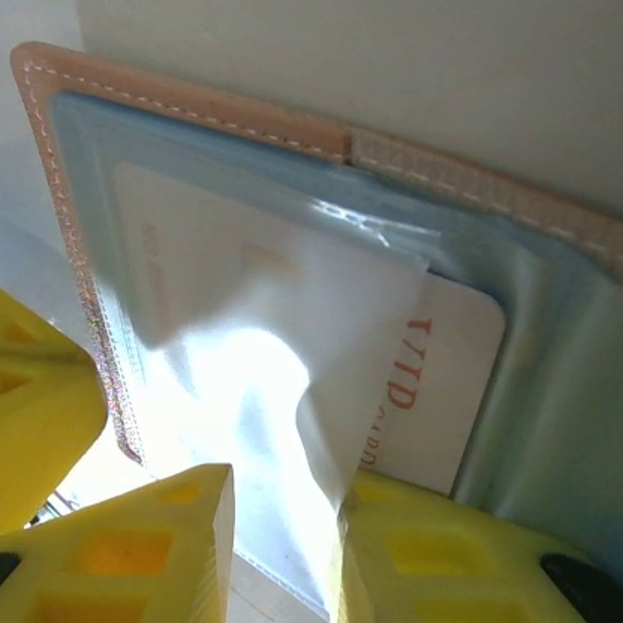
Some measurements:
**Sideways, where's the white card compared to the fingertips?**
20 millimeters to the right.

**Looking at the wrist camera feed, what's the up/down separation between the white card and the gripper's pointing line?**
33 millimeters up.

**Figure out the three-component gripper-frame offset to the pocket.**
1 millimeter to the right / 21 millimeters up / 3 millimeters forward.

